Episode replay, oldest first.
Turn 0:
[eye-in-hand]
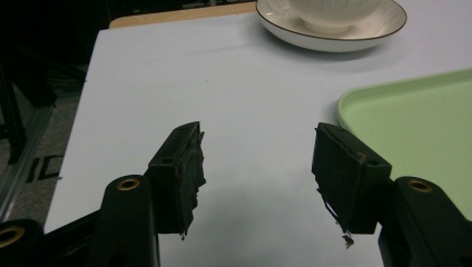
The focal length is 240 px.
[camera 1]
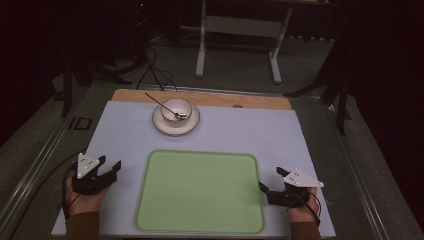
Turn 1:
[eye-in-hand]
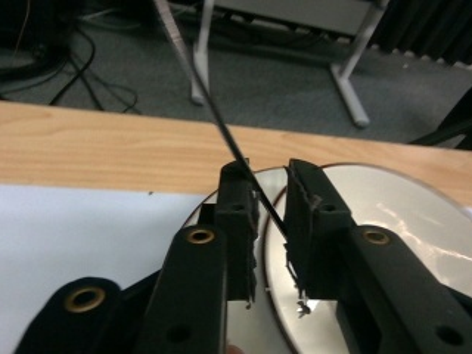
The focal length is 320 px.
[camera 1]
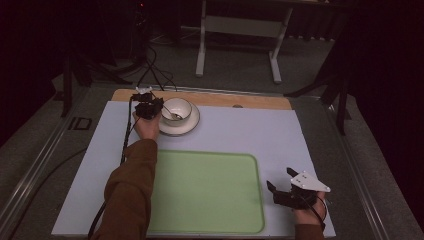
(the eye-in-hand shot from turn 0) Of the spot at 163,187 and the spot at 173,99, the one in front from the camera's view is the spot at 163,187.
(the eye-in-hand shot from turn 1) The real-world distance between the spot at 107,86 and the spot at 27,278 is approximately 122.7 centimeters.
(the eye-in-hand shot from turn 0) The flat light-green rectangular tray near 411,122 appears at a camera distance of 20.6 centimeters.
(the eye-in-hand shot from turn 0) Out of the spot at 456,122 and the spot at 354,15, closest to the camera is the spot at 456,122.
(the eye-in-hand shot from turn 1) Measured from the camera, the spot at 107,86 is 124.3 centimeters away.
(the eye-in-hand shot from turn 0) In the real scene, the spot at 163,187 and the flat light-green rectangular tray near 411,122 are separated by 21.9 centimeters, point to point.
